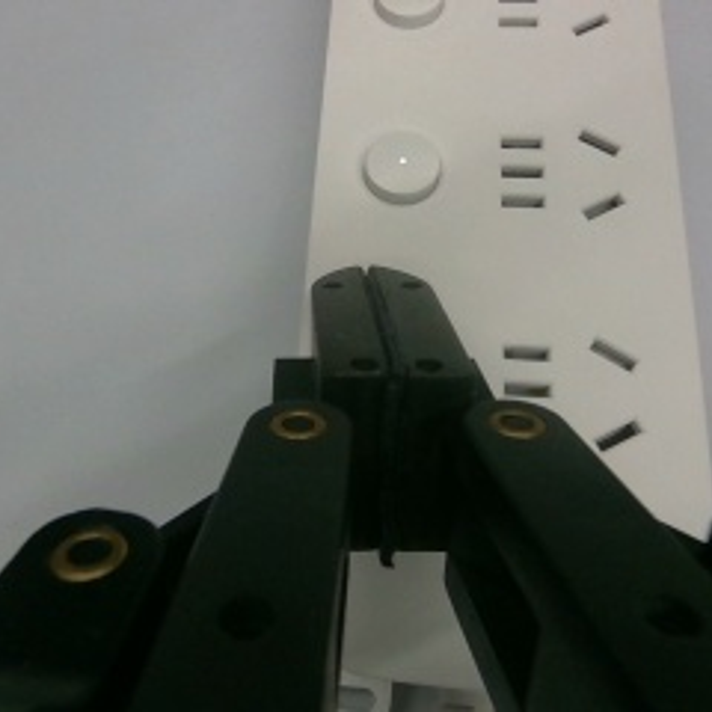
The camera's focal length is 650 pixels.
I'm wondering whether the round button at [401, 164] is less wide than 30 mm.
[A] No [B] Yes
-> B
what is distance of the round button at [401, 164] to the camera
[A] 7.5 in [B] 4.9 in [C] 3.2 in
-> B
